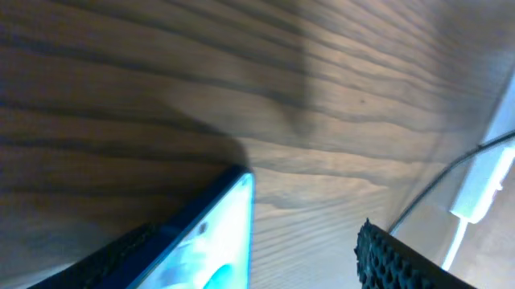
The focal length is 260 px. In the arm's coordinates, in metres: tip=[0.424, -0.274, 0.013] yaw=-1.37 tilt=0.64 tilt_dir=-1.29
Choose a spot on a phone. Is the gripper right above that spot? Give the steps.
Phone: at (188, 253)
Where the gripper would land: (235, 216)
Gap right in the image ≈ -0.024 m
Gap up in the image ≈ 0.003 m
Image right, in the arm's axes = (cos(yaw), sin(yaw)) = (cos(-1.37), sin(-1.37)) = (0.199, -0.980)
Image up, in the arm's axes = (-sin(yaw), cos(yaw)) = (0.980, 0.199)
Move = gap right * image right + gap up * image up = -0.024 * (0.199, -0.980) + 0.003 * (0.980, 0.199) = (-0.002, 0.024) m
New position = tip + move = (0.424, -0.274) + (-0.002, 0.024) = (0.422, -0.250) m
Distance to move = sqrt((-0.002)^2 + 0.024^2) = 0.024 m
Lined up (within 0.02 m)? 0.024 >= 0.02, so no
